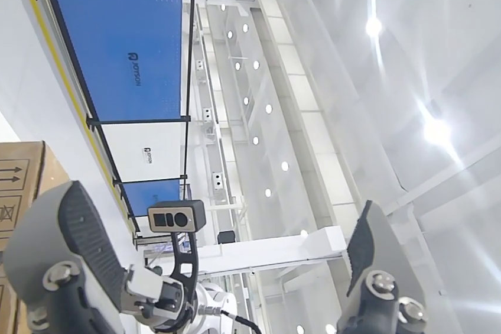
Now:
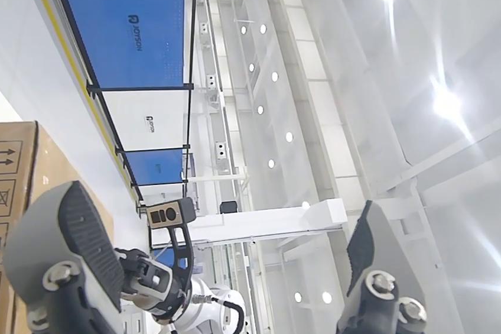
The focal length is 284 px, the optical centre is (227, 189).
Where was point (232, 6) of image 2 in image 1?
[226, 44]
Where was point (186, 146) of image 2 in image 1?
[183, 176]
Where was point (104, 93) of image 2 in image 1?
[103, 125]
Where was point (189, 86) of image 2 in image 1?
[186, 118]
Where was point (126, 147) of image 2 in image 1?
[123, 178]
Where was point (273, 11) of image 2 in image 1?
[265, 48]
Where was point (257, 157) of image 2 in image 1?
[254, 187]
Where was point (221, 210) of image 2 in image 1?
[219, 240]
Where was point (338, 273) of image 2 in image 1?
[340, 303]
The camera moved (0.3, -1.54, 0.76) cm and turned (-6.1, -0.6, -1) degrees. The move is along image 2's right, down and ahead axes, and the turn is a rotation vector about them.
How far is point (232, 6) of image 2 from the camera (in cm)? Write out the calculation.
Match in image 1: (226, 44)
Lens distortion: small
With the camera's turn undone = (226, 44) rotated by (6.1, 0.6, 1) degrees = (232, 4)
Disparity in y = 4 − 6 = -2 px, too small to triangulate
Depth ≈ 1019.1 cm
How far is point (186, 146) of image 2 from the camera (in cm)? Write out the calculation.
Match in image 1: (183, 176)
Lens distortion: small
With the camera's turn undone = (183, 176) rotated by (6.1, 0.6, 1) degrees = (186, 145)
Disparity in y = 145 − 146 = -1 px, too small to triangulate
Depth ≈ 453.8 cm
